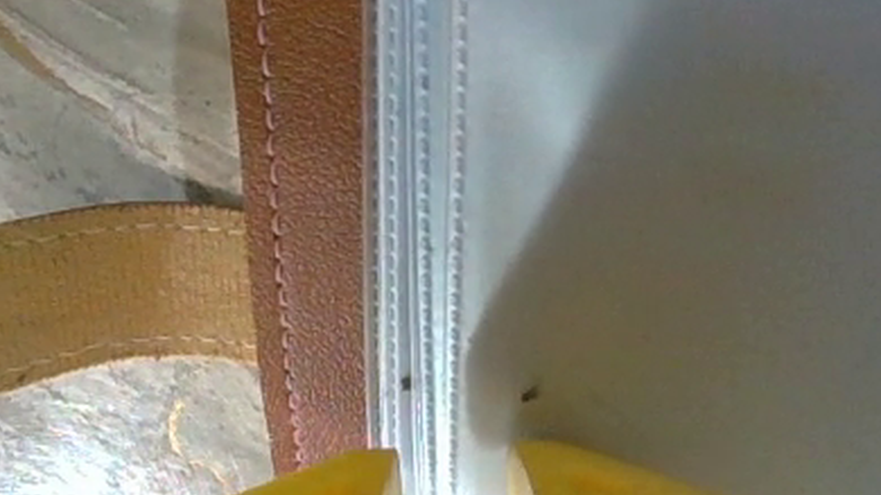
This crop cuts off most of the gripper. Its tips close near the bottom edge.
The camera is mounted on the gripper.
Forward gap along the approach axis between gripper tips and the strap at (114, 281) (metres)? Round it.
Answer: The strap at (114, 281) is 0.02 m ahead.
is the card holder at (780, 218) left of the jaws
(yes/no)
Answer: No
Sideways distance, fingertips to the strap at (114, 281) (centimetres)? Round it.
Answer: Just about 4 cm left.
